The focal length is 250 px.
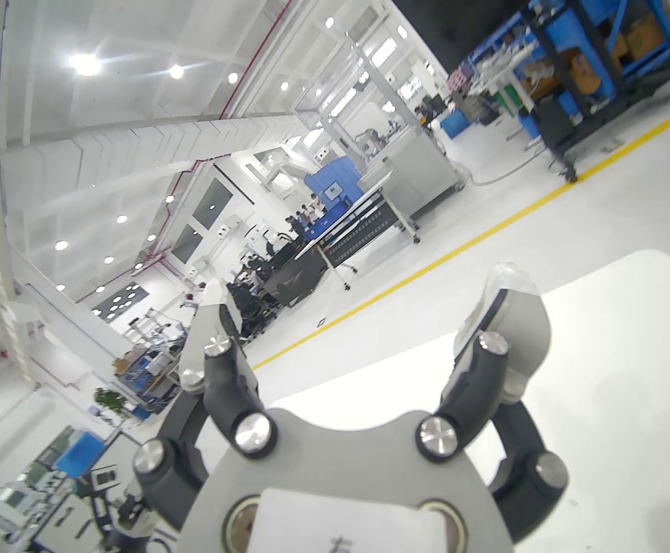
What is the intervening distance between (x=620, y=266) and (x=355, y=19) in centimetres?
638.6

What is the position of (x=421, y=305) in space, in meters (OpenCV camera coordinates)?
(0.586, 0.342, 1.904)

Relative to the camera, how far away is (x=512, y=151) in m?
2.849

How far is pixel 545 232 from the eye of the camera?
155.5 cm

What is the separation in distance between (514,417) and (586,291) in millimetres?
420

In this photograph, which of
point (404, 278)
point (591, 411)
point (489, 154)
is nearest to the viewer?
point (591, 411)

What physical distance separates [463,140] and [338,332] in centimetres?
452.5

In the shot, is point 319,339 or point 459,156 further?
point 459,156

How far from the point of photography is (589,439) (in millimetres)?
245

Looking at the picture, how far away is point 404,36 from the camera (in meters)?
4.764

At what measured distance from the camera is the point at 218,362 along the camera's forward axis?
0.077m

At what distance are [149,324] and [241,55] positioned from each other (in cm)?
592.5

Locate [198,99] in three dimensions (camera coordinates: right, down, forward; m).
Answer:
(-2.522, -2.731, 4.132)

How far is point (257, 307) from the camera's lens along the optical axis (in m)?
4.830

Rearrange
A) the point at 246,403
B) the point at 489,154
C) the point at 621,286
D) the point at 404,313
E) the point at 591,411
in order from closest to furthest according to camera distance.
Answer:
the point at 246,403, the point at 591,411, the point at 621,286, the point at 404,313, the point at 489,154

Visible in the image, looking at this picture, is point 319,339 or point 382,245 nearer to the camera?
point 319,339

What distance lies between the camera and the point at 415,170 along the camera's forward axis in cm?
323.0

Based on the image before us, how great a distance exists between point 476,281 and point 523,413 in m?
1.790

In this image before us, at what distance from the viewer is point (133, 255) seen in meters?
5.655

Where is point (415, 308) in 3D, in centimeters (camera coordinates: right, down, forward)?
(54.6, 37.5, 193.1)

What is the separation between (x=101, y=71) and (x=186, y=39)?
1189mm

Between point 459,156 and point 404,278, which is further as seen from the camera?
point 459,156

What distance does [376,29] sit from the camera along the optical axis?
4832 millimetres
